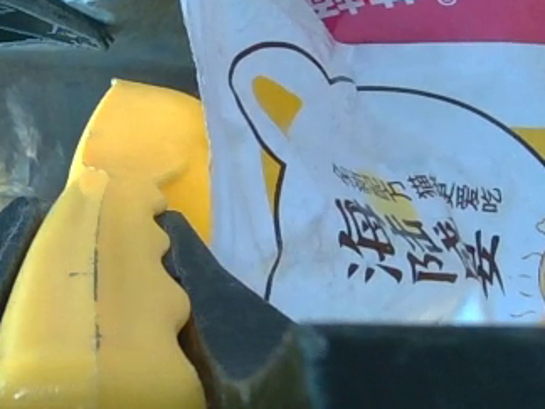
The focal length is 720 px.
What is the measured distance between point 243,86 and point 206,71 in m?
0.01

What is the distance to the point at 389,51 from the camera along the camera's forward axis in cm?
26.2

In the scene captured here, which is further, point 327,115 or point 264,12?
point 327,115

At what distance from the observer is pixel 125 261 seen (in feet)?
0.33

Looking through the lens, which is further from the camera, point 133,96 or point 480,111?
point 480,111

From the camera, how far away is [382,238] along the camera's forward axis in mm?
218

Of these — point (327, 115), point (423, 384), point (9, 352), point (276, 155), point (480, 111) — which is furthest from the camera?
point (480, 111)

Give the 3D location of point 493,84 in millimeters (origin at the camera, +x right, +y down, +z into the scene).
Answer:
(76, -43, 272)

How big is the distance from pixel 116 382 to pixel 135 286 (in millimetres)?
24

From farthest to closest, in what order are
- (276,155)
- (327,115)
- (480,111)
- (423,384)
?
(480,111)
(327,115)
(276,155)
(423,384)

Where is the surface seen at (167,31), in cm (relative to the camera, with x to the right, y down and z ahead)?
(-3.8, -6.3, 25.9)

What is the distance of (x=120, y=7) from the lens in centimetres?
25.1

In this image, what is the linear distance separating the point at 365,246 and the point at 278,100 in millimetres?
47

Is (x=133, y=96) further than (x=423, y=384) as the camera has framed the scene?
Yes

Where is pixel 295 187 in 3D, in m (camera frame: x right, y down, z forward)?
(0.005, -0.005, 0.193)

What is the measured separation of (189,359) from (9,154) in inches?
9.53

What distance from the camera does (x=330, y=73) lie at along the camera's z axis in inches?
9.02

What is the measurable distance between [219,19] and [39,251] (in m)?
0.10

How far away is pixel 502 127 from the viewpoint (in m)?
0.27

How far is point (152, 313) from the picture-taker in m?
0.09

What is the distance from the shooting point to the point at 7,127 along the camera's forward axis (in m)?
0.29

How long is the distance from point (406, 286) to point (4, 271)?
14.6 cm

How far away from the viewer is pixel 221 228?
164 millimetres
